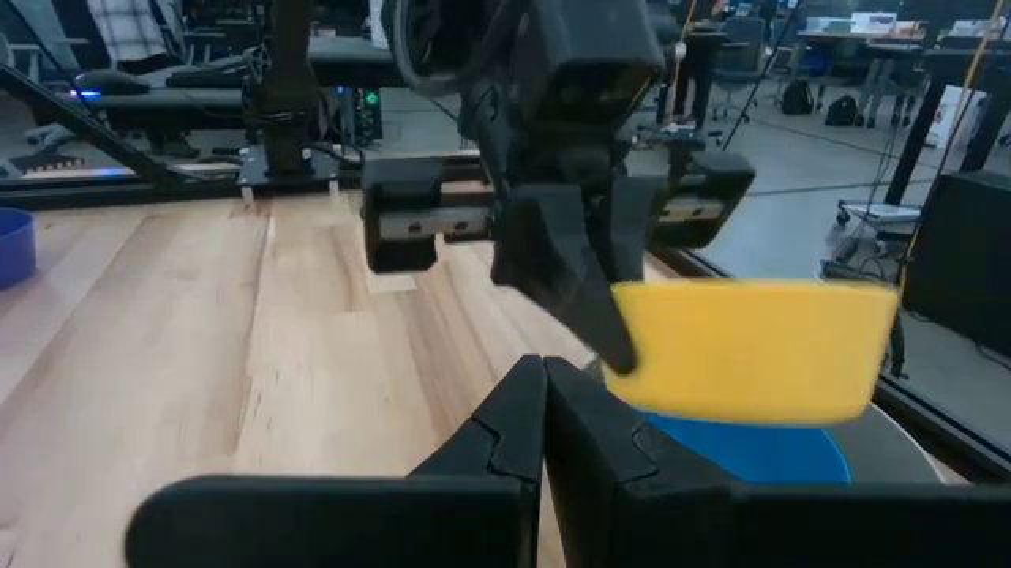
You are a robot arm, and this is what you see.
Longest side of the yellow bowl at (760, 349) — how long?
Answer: ~0.080 meters
